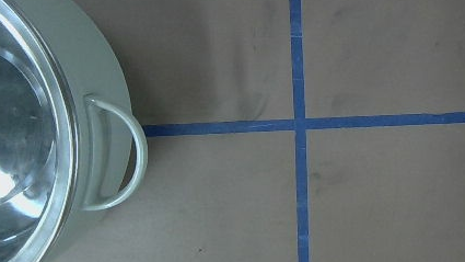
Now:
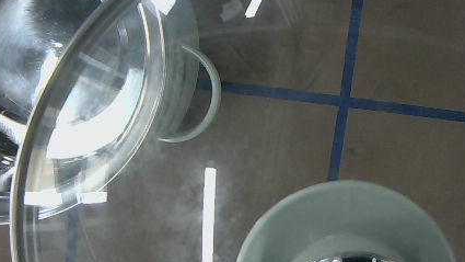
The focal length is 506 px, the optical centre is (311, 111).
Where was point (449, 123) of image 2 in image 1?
[417, 128]
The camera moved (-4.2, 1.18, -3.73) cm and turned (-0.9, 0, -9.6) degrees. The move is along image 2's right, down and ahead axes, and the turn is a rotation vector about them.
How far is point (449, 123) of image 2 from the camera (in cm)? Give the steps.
Match in image 1: (417, 128)
Lens distortion: small
Without the rotation = (417, 128) rotated by (0.9, 0, 9.6) degrees = (413, 138)
Shift in x = 413 - 449 = -36 px
Pixels from centre = 413 - 311 = 102 px
Depth = (focal length * move right - pixels from centre * move ahead) / shift = (506 * (-4.2) - 102 * (-3.73)) / (-36) = (-2125.2 - (-380.46)) / (-36) = -1744.74 / (-36) = 48.5 cm
